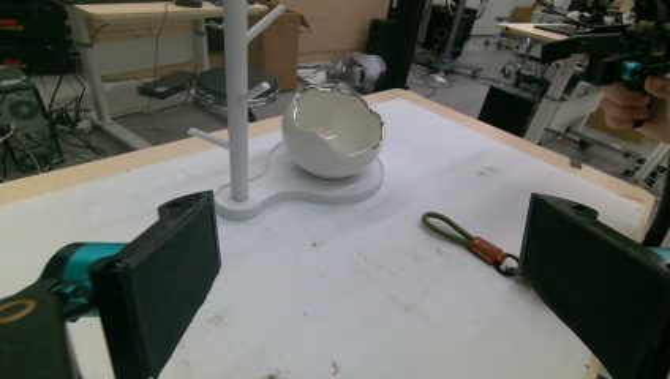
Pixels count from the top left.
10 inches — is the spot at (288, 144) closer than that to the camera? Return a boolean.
false

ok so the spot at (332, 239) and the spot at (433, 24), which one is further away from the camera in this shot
the spot at (433, 24)

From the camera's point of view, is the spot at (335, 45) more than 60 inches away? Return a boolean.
true

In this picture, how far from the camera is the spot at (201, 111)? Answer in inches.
81.5 inches

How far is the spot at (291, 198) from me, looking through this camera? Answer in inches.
17.2 inches

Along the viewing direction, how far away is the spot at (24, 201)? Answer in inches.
14.9 inches

